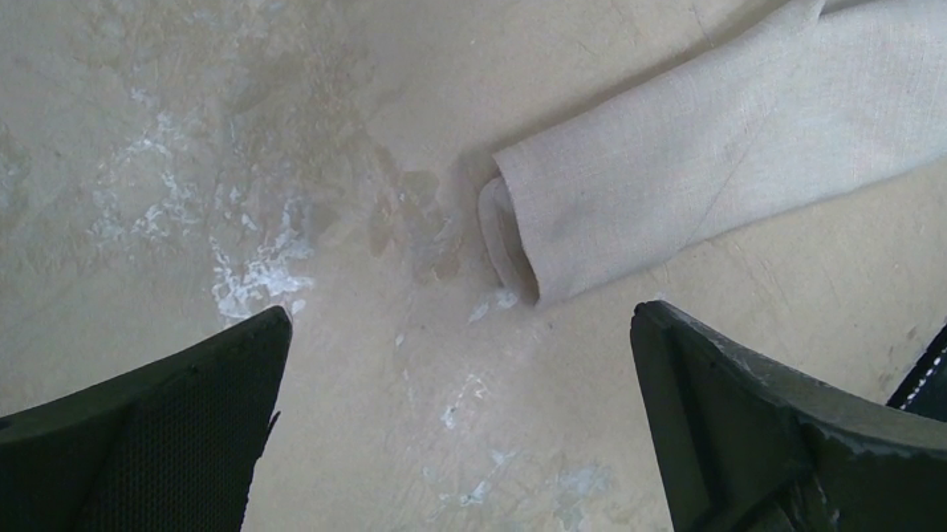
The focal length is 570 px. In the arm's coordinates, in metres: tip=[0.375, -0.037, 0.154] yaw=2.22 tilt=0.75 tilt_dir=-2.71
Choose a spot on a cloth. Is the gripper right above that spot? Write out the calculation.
Cloth: at (828, 101)
Spot straight below the gripper: (424, 240)
Offset right in the picture: about 0.215 m
Offset up in the picture: about 0.074 m
Picture right, in the arm's axes = (cos(yaw), sin(yaw)) = (cos(2.22), sin(2.22)) = (-0.605, 0.797)
Picture up, in the arm's axes = (-sin(yaw), cos(yaw)) = (-0.797, -0.605)
Move = offset right * picture right + offset up * picture up = 0.215 * (-0.605, 0.797) + 0.074 * (-0.797, -0.605) = (-0.189, 0.127) m
Target = tip + move = (0.375, -0.037) + (-0.189, 0.127) = (0.186, 0.090) m
Distance to move = sqrt((-0.189)^2 + 0.127^2) = 0.228 m
Lined up (within 0.02 m)? 0.228 >= 0.02, so no
